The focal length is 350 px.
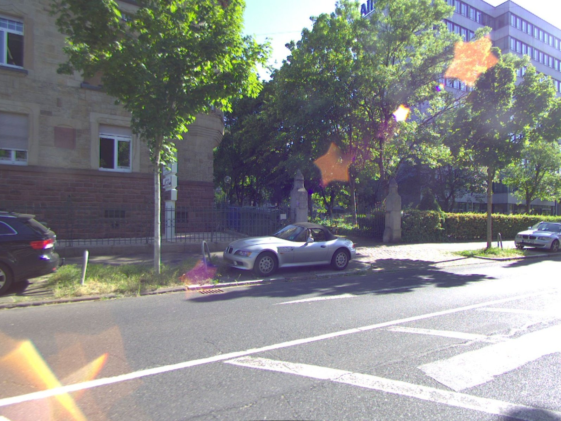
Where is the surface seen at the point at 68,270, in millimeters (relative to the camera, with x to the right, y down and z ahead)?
(-4659, 1270, 7630)

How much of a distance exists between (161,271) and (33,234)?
259cm

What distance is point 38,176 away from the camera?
13600 millimetres

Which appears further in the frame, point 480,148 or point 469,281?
point 480,148

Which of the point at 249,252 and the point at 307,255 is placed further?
the point at 307,255

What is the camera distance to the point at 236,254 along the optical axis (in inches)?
342

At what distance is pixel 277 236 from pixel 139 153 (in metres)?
9.37

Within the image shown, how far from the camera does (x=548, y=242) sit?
54.5 ft

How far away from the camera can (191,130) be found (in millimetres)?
18605

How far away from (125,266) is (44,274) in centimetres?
163

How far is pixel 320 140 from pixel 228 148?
2324cm

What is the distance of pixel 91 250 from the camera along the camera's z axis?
433 inches

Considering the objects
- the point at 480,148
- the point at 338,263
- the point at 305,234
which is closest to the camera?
the point at 305,234

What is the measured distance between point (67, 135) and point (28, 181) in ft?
7.38

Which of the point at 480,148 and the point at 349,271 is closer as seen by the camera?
the point at 349,271

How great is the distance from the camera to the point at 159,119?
7.73m

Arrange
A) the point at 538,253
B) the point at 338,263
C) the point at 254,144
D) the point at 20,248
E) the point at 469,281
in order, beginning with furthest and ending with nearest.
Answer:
the point at 254,144, the point at 538,253, the point at 338,263, the point at 469,281, the point at 20,248

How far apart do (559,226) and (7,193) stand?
24.6 m

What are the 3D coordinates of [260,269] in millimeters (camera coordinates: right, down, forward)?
(-511, 1442, 8752)

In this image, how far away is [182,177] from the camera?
18.3 m

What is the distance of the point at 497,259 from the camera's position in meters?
13.0

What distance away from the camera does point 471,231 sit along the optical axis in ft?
71.1

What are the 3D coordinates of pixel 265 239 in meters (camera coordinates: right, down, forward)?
(-0.38, 0.73, 8.94)
